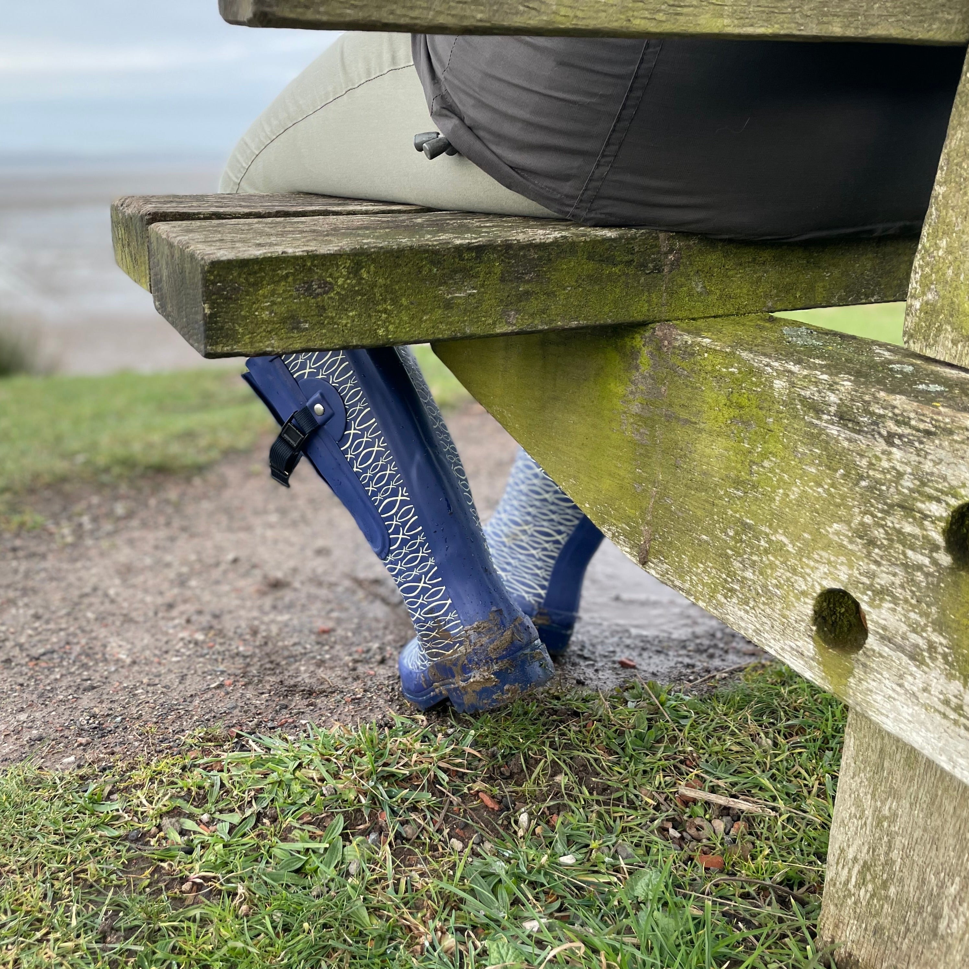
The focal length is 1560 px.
Query: length the plastic strap buckle at (291, 445) please
Result: 0.2 ft
Query: How far is the blue wellington boot at (406, 516) from the plastic strap buckle at (291, 445)?
Result: 0.4 ft
